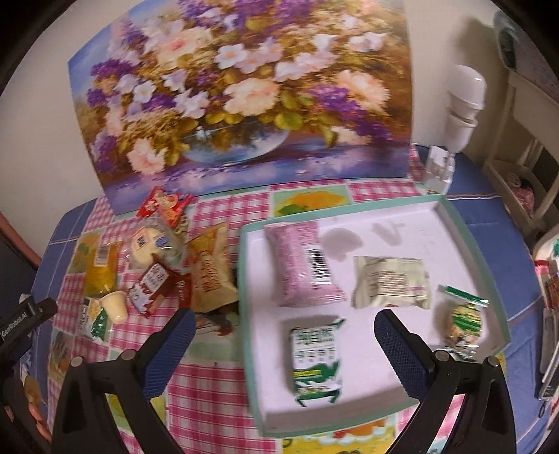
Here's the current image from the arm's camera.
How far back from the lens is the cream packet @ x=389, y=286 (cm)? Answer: 20
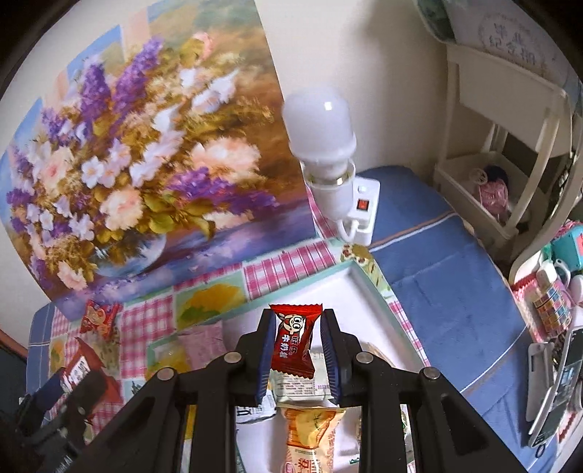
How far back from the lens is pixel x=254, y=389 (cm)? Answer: 6
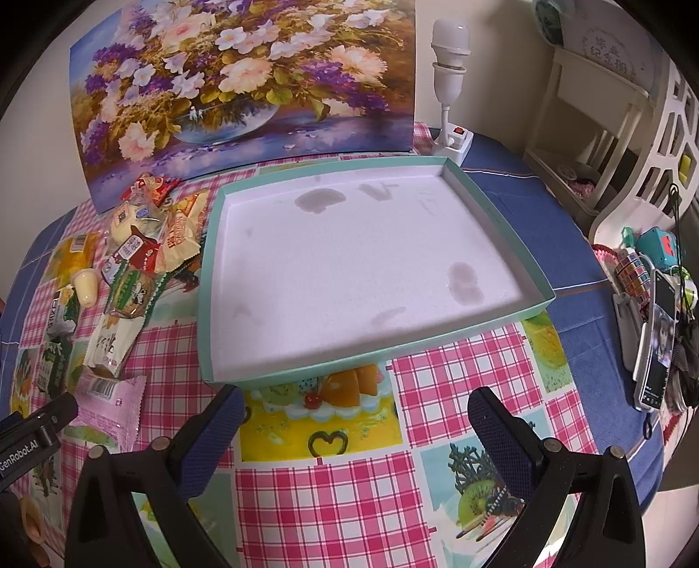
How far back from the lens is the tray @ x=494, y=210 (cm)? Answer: 25
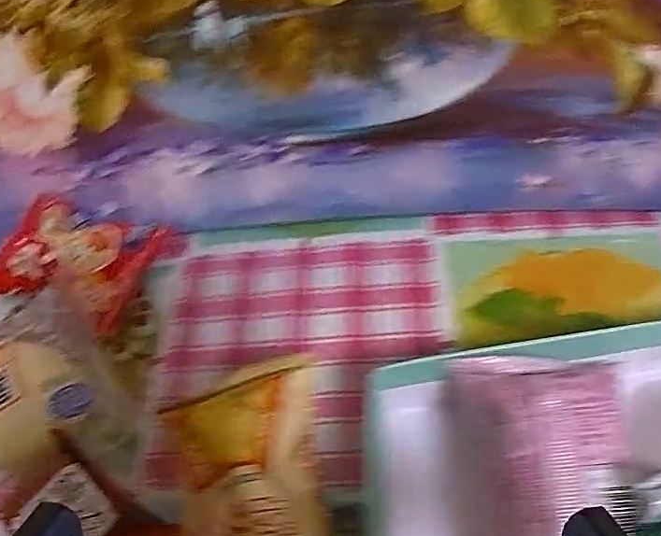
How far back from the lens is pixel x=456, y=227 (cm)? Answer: 28
